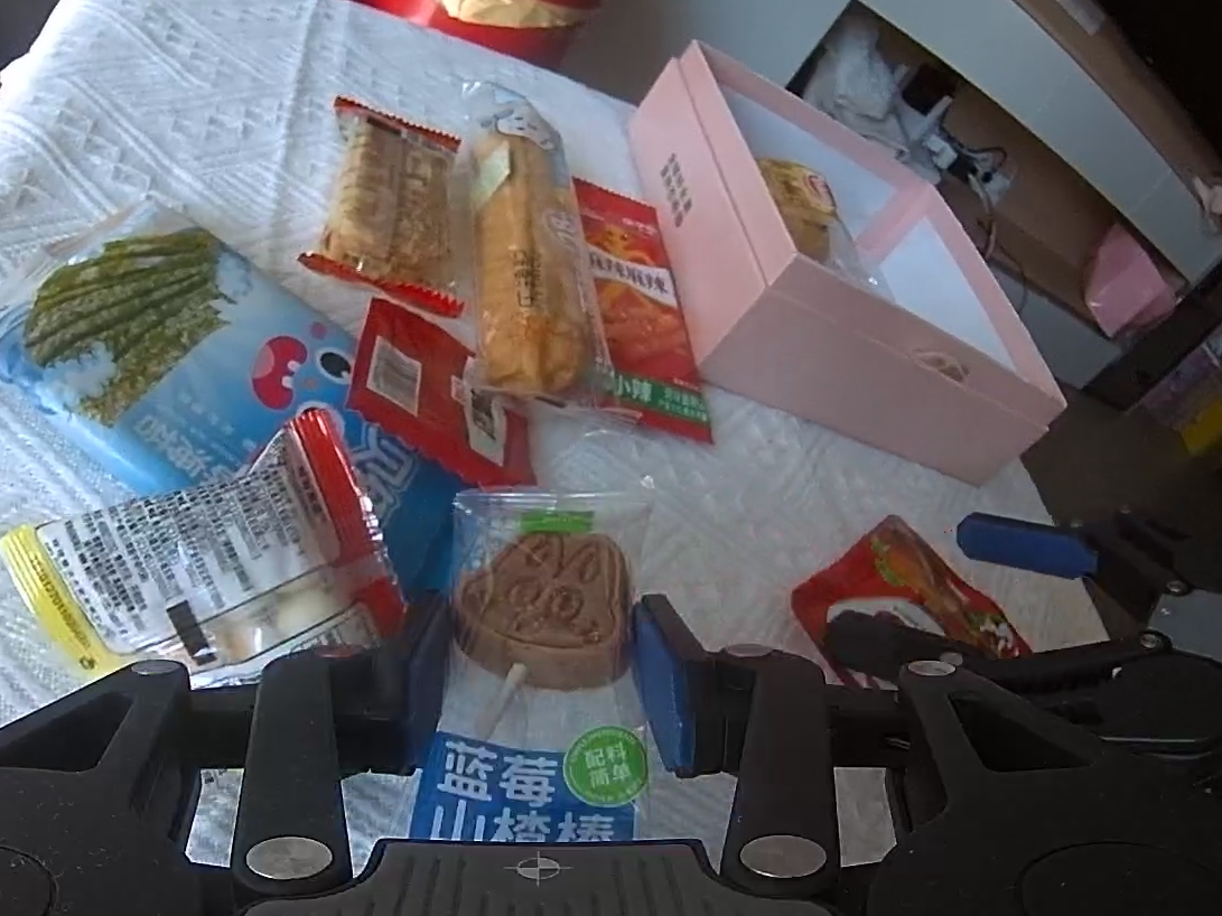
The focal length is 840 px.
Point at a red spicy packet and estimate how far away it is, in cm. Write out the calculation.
Position in the image: (410, 383)
Edges: (359, 344), (529, 453)
Span in the image = sqrt((529 - 359)^2 + (453 - 344)^2) = 202 px
True span: about 5.8 cm
Distance = focal length * true span / span in the image = 840 * 5.8 / 202 = 24.1 cm
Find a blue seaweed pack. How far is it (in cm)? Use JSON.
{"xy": [155, 347], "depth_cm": 19.5}
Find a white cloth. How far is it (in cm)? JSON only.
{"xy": [180, 80], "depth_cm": 29.8}
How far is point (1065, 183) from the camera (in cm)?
205.0
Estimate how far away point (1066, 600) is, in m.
0.382
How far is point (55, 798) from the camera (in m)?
0.060
